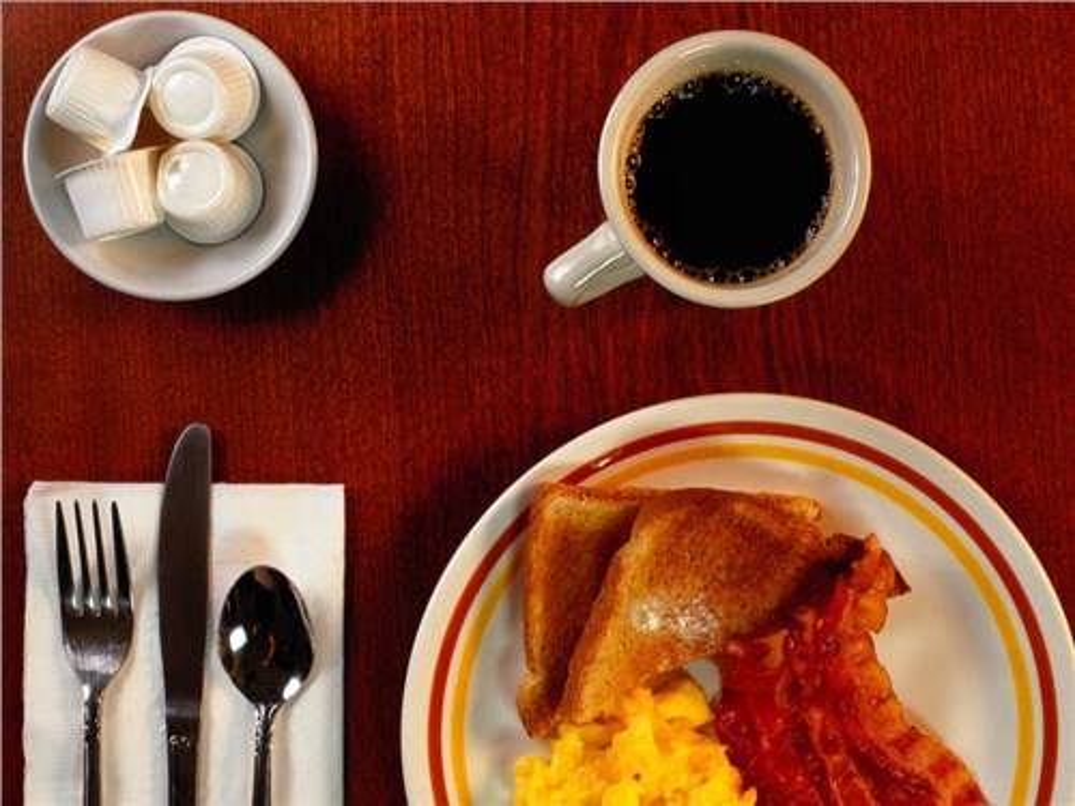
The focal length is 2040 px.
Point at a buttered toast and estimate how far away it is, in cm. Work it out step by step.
Location: (652, 587)
Endpoints: (527, 639), (820, 514)
Size in pixels = √((820 - 527)² + (639 - 514)²) = 319 px
Actual size ≈ 11.0 cm
Distance from the camera = focal length · actual size / size in pixels = 2040 · 11.0 / 319 = 70.3 cm
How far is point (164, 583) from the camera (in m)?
0.729
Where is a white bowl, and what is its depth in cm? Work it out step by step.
Location: (164, 246)
Endpoints: (50, 237), (308, 108)
Size in pixels = √((308 - 50)² + (237 - 108)²) = 288 px
Actual size ≈ 10.0 cm
Distance from the camera = focal length · actual size / size in pixels = 2040 · 10.0 / 288 = 70.8 cm
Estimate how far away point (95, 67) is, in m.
0.694
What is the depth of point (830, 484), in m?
0.721
